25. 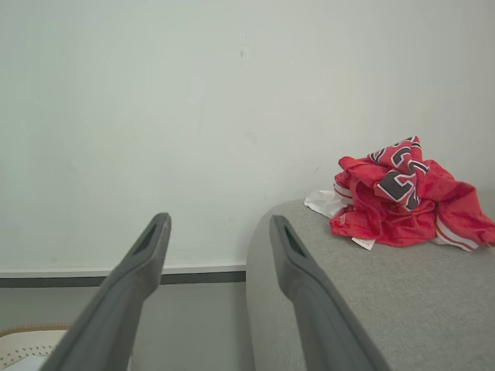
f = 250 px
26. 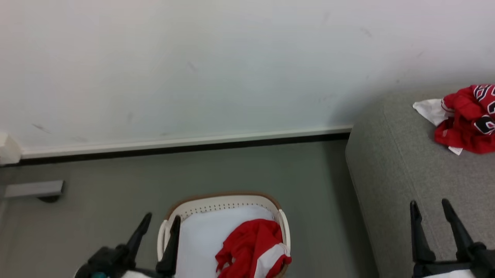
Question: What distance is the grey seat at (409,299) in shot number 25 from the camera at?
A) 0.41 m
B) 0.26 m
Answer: B

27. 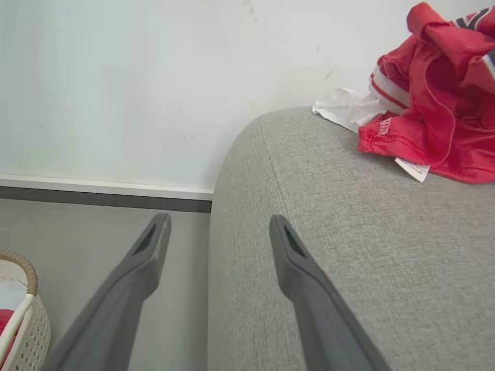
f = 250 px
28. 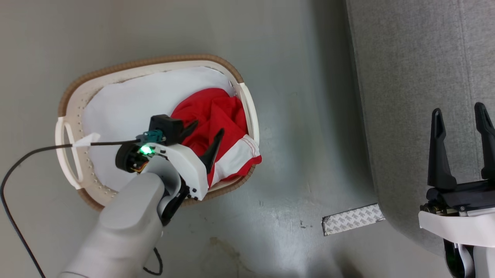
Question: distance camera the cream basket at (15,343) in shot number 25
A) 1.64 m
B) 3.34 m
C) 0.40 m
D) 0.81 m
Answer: C

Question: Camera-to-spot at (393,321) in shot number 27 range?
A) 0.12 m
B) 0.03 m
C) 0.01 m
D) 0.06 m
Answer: A

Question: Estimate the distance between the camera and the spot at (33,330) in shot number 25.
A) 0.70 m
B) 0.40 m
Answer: B

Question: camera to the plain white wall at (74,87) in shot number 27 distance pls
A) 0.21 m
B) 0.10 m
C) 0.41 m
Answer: C

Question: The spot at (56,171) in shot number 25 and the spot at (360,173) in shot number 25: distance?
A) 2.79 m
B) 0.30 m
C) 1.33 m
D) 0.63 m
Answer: D

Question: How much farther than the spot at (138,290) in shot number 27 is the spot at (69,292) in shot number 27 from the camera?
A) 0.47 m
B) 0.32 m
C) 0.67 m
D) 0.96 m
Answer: B

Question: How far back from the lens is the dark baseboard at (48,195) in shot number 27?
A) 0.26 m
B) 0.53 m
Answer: B

